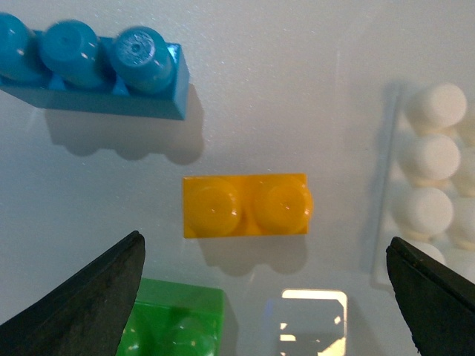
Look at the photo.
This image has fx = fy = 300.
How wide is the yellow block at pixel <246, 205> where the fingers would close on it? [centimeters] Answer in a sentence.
The physical width of the yellow block at pixel <246, 205> comes out to 2.9 centimeters.
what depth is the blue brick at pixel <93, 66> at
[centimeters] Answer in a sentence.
In camera coordinates, the blue brick at pixel <93, 66> has a depth of 13.6 centimeters.
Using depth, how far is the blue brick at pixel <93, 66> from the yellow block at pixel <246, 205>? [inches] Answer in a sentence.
The straight-line distance between the blue brick at pixel <93, 66> and the yellow block at pixel <246, 205> is 3.8 inches.
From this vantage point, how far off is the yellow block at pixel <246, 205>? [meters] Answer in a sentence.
The estimated depth of the yellow block at pixel <246, 205> from the camera is 0.142 meters.
